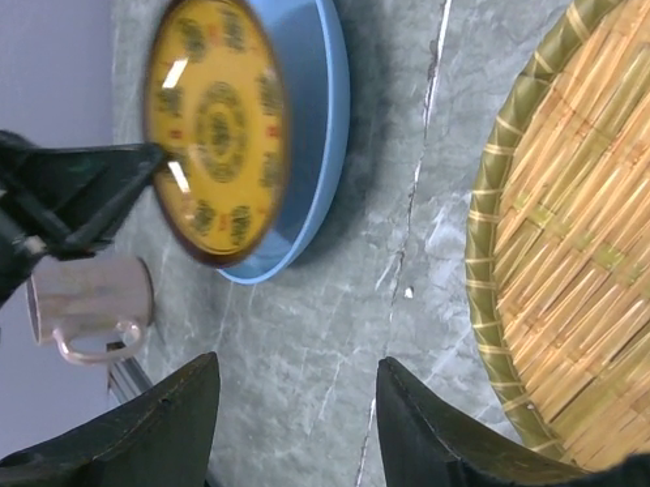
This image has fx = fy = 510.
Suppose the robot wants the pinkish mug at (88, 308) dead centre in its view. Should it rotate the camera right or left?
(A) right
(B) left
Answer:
B
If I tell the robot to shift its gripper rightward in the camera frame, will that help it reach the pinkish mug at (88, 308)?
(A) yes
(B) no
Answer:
B
